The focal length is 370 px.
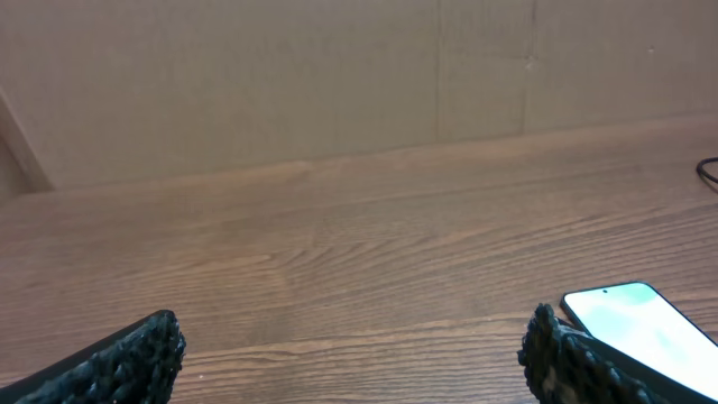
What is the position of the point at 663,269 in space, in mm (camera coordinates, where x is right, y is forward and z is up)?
(272, 323, -60)

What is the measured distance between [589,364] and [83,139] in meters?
0.705

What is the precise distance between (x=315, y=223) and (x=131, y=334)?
1.214 feet

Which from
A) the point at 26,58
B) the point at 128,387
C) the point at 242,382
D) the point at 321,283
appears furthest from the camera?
the point at 26,58

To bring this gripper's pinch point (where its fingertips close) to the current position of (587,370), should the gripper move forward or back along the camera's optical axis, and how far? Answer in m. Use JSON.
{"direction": "back", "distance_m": 0.021}

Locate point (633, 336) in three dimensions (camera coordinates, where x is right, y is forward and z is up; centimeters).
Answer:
(19.8, 26.1, -9.6)

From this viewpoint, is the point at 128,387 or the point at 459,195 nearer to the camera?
the point at 128,387

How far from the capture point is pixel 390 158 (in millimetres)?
586

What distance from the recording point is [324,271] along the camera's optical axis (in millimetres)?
371

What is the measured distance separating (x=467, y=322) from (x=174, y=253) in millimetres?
334

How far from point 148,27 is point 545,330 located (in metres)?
0.597

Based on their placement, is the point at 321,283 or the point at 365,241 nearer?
the point at 321,283

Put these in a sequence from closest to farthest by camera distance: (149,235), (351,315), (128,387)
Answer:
(128,387) → (351,315) → (149,235)

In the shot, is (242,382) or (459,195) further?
(459,195)

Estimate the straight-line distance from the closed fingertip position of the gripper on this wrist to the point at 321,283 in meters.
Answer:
0.267

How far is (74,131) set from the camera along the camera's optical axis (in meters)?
0.562

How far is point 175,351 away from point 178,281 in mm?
324

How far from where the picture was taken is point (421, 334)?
11.51 inches

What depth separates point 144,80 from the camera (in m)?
0.532

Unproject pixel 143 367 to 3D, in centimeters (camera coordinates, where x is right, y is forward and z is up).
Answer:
(-4.8, 7.9, -3.6)

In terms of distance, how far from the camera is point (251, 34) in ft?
1.681

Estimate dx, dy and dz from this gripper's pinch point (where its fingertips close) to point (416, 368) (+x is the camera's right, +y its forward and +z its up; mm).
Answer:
(43, 172, -89)

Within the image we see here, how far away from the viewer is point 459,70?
1.822 ft

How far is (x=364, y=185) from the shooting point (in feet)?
1.705

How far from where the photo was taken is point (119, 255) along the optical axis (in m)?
0.435

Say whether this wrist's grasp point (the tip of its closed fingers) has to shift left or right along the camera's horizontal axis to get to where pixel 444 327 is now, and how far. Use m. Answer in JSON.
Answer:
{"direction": "right", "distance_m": 0.070}
